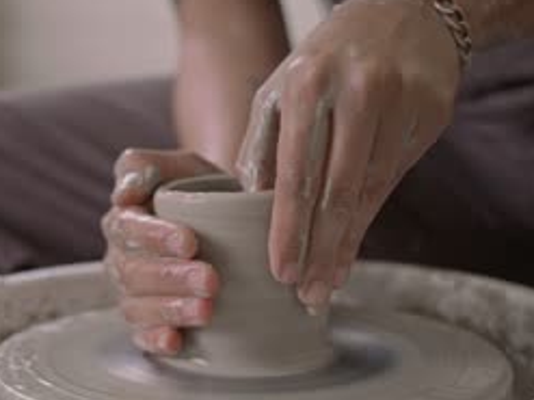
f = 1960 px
**Question:** What distance is the gold chain bracelet from the camera at?
**Answer:** About 110 cm.

**Question:** So which is further, pixel (498, 126) or pixel (117, 351)?
**Answer:** Pixel (498, 126).

**Question:** What's the range from the camera to the clay cylinder?
**Answer:** About 109 cm.

**Question:** How far away from the viewer does pixel (206, 388) sit?
**Answer:** About 108 cm.

**Question:** Can you tell how far pixel (327, 130) is from the camera?
**Answer:** About 104 cm.

**Question:** What's the spatial distance between the clay cylinder at (245, 286) and the gold chain bracelet at (437, 3)?
**Answer:** About 19 cm.

